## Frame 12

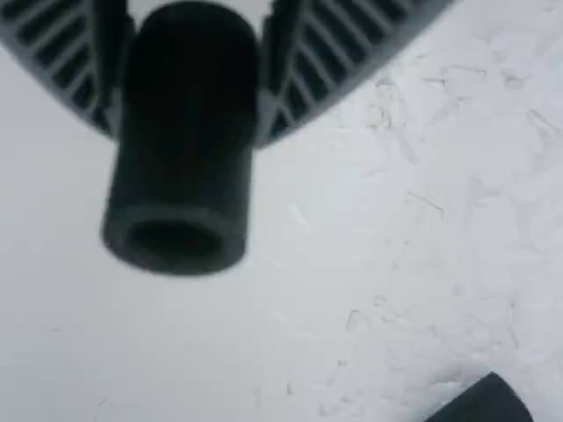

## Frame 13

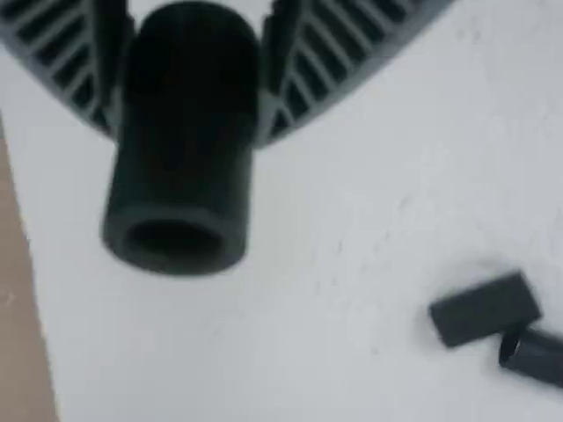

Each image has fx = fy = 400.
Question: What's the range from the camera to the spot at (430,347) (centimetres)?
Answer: Somewhere near 26 centimeters.

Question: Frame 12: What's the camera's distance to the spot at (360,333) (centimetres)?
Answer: Approximately 24 centimeters.

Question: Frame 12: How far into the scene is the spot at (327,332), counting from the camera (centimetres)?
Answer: Its depth is about 24 centimeters.

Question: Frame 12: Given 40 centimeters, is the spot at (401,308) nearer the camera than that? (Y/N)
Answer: Y

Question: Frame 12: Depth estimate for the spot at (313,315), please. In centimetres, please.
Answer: Maybe 24 centimeters.

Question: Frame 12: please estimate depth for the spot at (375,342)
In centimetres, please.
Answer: That's 24 centimeters.

